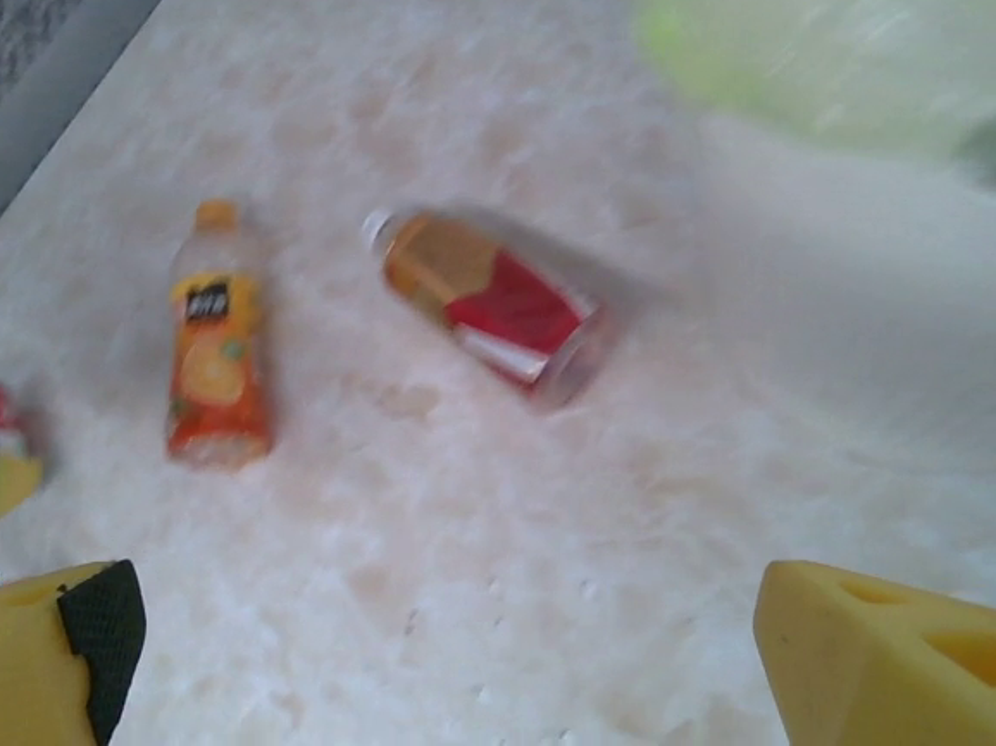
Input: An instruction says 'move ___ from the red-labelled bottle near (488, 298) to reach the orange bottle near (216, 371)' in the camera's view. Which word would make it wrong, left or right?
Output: Right
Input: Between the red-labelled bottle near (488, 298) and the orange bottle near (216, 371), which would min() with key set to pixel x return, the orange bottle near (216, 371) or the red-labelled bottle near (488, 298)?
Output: The orange bottle
